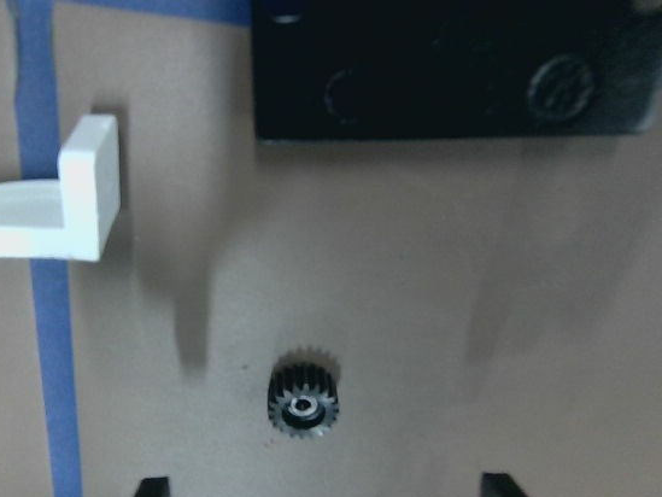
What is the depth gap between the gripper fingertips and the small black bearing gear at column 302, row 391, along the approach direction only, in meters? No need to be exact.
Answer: 0.03 meters
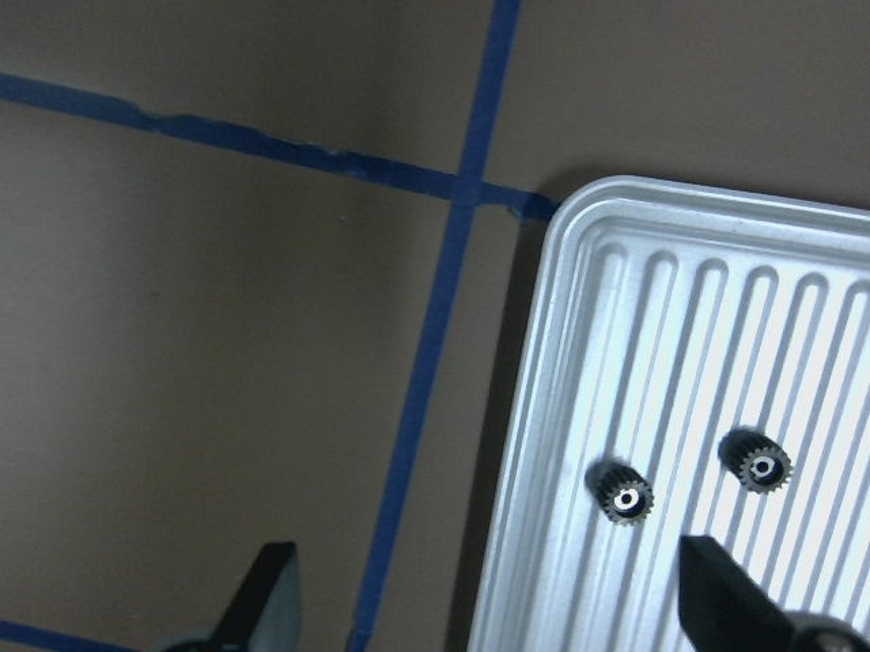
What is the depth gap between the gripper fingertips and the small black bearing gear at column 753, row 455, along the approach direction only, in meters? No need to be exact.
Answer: 0.09 meters
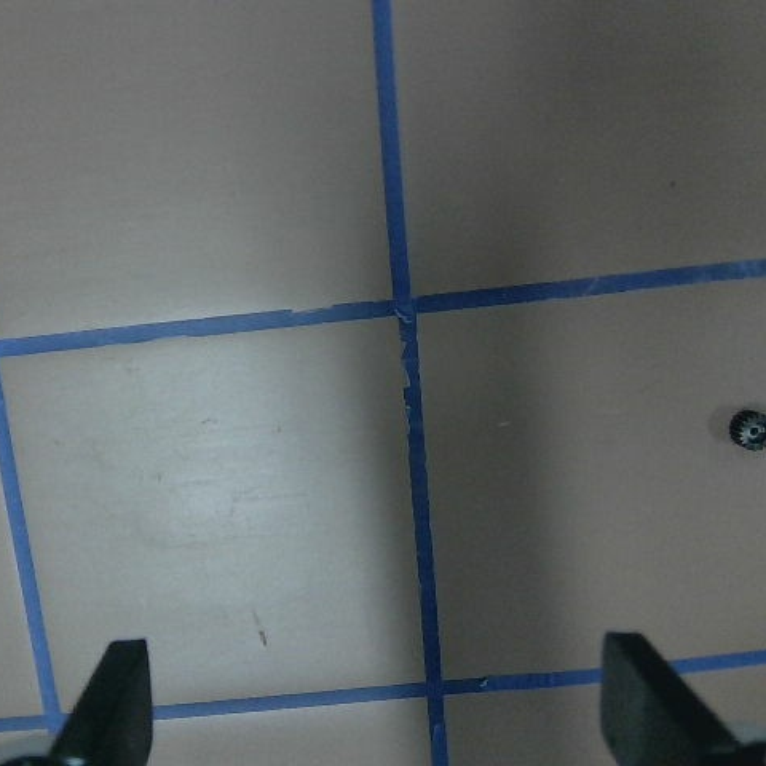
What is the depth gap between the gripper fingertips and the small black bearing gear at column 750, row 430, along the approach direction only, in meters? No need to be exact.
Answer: 0.26 meters
